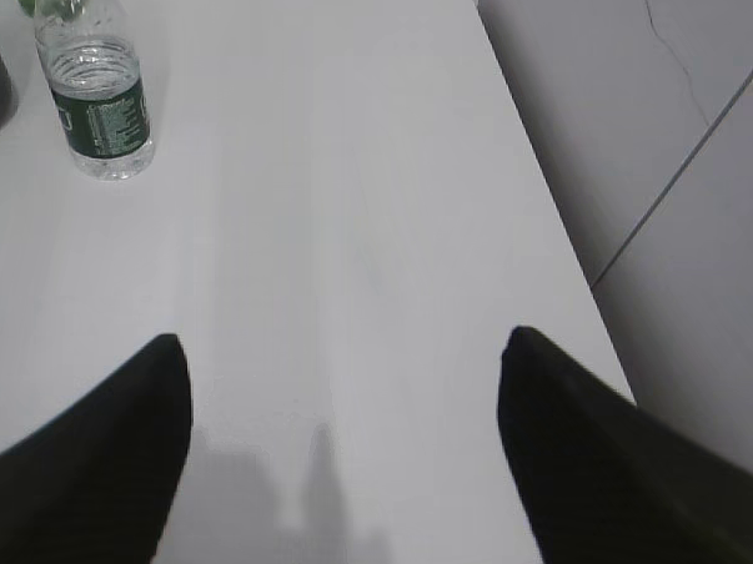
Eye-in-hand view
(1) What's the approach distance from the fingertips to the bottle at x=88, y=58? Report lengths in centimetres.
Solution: Estimated 29.0 centimetres.
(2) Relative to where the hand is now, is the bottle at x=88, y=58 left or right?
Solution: Easy: left.
